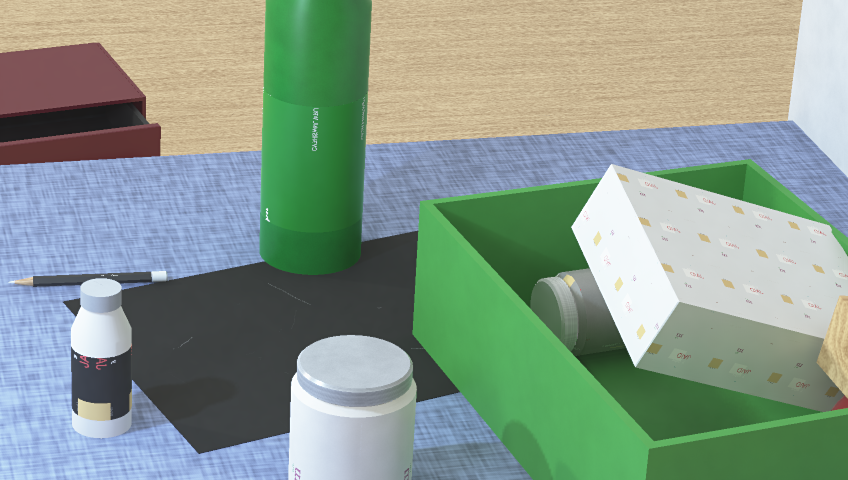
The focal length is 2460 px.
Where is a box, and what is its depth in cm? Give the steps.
Position in the image: (715, 286)
Edge pixels: (584, 254), (829, 323)
Apparent size = sqrt((829 - 584)^2 + (323 - 254)^2) = 255 px
True size ≈ 18.9 cm
Depth = focal length * true size / apparent size = 2460 * 18.9 / 255 = 182.3 cm
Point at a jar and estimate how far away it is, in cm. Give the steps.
Position in the image: (352, 411)
Edge pixels: (291, 406), (415, 410)
Apparent size = sqrt((415 - 291)^2 + (410 - 406)^2) = 124 px
True size ≈ 8.8 cm
Depth = focal length * true size / apparent size = 2460 * 8.8 / 124 = 174.6 cm
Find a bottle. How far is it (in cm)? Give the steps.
Position in the image: (101, 362)
Edge pixels: (101, 278), (101, 437)
Apparent size = 437 - 278 = 159 px
True size ≈ 12.1 cm
Depth = focal length * true size / apparent size = 2460 * 12.1 / 159 = 187.2 cm
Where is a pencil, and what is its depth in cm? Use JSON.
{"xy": [83, 277], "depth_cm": 205.1}
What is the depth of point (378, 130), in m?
4.519
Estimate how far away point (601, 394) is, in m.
1.689
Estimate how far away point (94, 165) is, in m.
2.274
